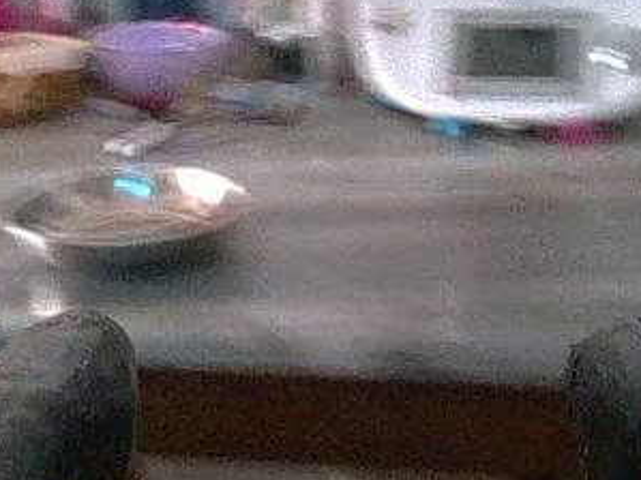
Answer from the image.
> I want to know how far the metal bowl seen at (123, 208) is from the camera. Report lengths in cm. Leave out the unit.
52.9
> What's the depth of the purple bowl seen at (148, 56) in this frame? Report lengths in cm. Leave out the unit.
82.4
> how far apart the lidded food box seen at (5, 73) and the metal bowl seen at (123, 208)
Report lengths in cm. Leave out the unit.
32.0
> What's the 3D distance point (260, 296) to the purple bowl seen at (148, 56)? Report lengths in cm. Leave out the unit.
46.5
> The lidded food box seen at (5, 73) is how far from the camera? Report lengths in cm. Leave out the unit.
77.5
